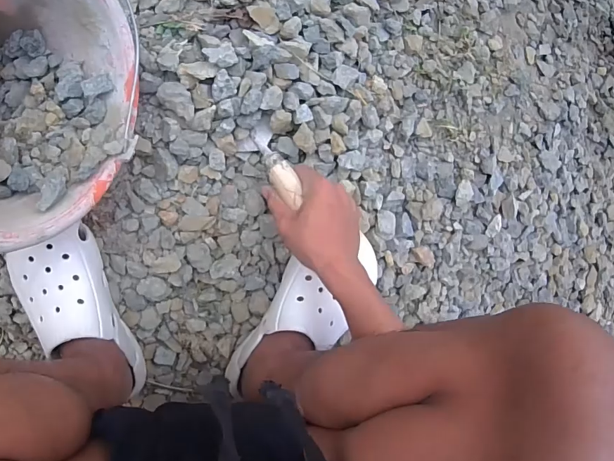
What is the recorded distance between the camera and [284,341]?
46.9 cm

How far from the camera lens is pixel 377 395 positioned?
0.206 m

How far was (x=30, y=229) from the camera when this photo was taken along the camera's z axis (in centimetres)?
28.7

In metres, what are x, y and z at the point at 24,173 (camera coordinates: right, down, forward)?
(-0.244, -0.055, 0.318)

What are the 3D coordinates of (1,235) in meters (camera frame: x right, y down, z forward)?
(-0.224, 0.000, 0.262)

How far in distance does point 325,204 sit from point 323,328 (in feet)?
0.477

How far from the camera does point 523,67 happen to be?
57.3cm

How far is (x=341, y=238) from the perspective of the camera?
0.437 m

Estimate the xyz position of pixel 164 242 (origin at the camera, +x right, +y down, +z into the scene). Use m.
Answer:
(-0.168, 0.013, 0.490)

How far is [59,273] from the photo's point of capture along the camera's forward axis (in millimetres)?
398

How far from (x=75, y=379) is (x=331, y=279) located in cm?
25.5

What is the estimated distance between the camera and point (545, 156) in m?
0.595

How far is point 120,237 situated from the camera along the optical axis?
18.73 inches

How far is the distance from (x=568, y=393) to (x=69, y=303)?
0.440m

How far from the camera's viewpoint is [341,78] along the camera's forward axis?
48.3 centimetres
